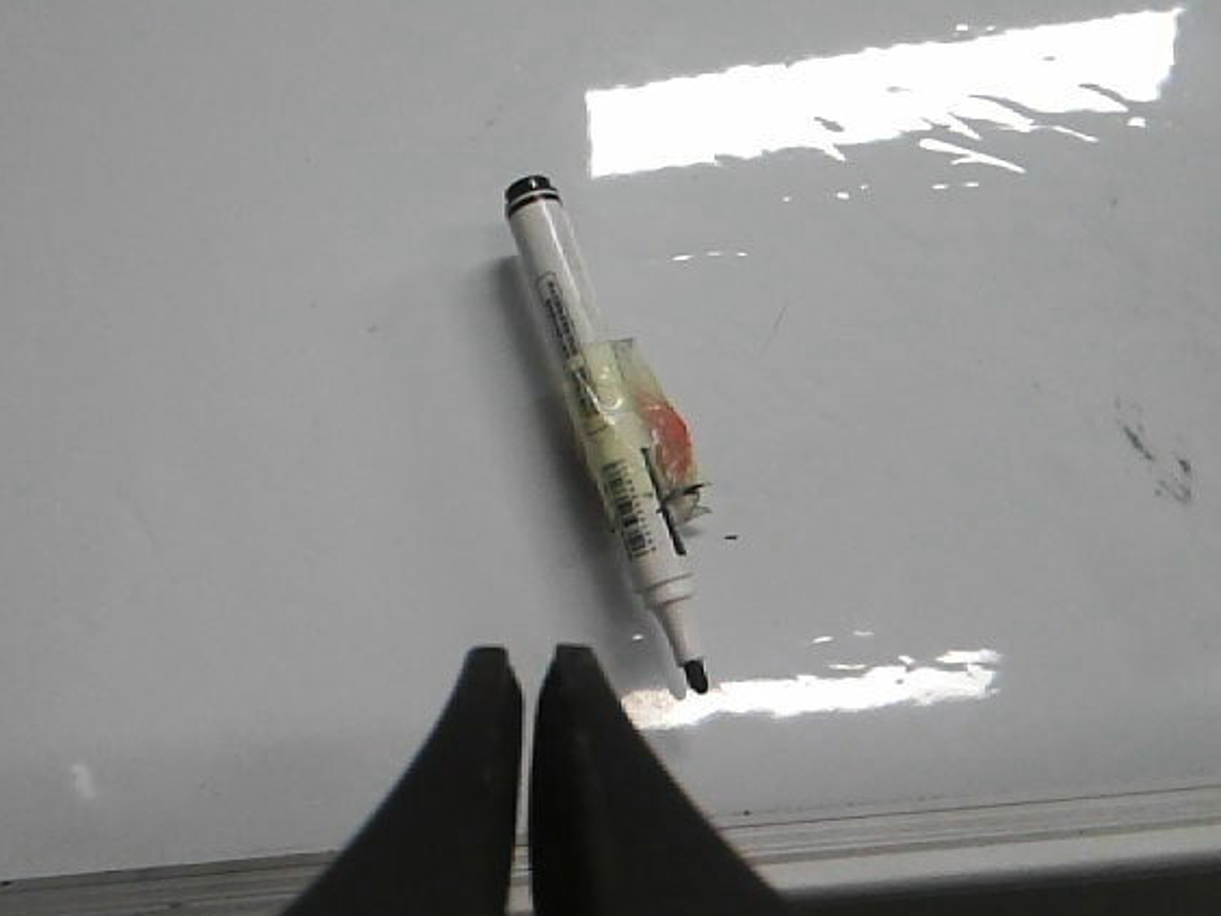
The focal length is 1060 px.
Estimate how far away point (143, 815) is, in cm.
25.8
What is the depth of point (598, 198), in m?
0.304
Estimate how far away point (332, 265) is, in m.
0.300
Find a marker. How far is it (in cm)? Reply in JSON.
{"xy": [631, 432], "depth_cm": 25.9}
